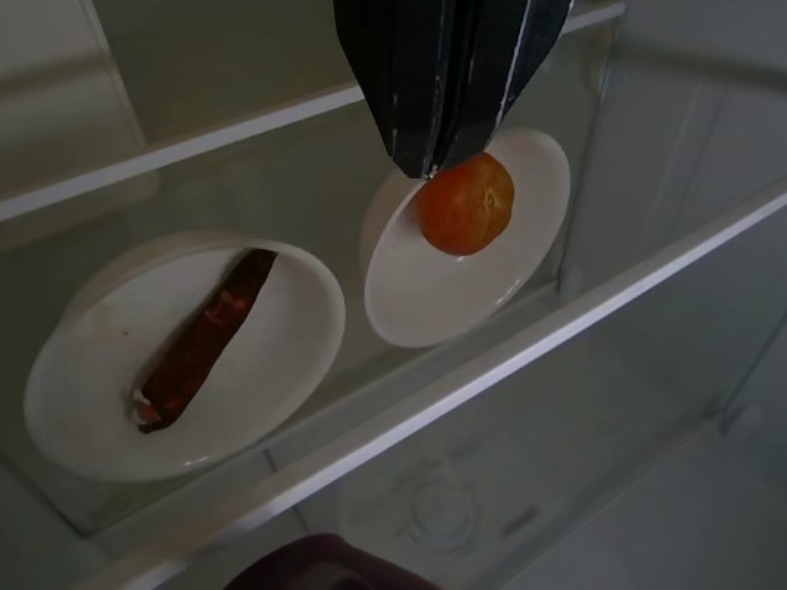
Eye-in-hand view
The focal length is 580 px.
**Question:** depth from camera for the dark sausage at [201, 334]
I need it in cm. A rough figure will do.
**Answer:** That's 31 centimetres.

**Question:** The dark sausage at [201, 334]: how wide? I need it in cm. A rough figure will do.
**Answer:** That'd be about 2 centimetres.

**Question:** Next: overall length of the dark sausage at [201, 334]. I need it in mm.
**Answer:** Roughly 121 millimetres.

